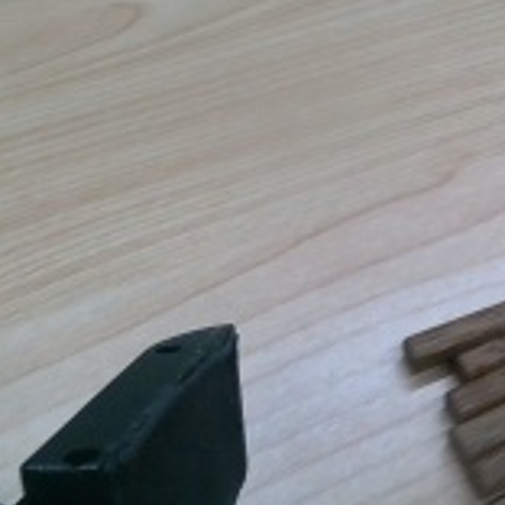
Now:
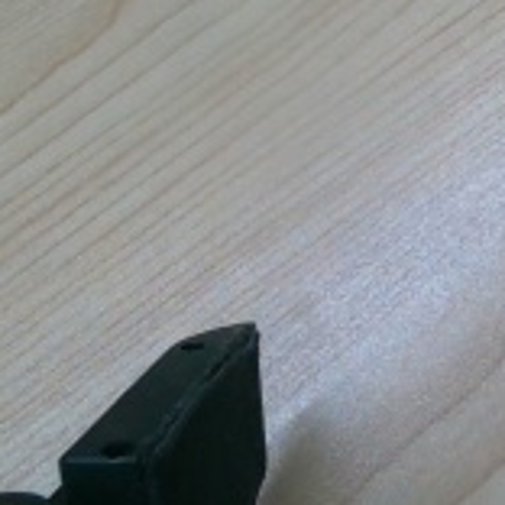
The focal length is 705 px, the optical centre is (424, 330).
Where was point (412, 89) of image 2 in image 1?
out of view
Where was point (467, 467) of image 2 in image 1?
out of view
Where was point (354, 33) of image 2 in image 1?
out of view
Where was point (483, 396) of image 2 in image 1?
out of view
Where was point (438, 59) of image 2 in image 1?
out of view
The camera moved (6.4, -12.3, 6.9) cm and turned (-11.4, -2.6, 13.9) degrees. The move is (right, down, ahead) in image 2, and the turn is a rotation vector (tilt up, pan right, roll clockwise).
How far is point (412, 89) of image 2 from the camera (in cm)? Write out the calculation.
Same point in image 1: out of view, so can't triangulate
Depth ≈ 13.6 cm
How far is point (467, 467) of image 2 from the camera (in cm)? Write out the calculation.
Same point in image 1: out of view, so can't triangulate
Depth ≈ 10.9 cm
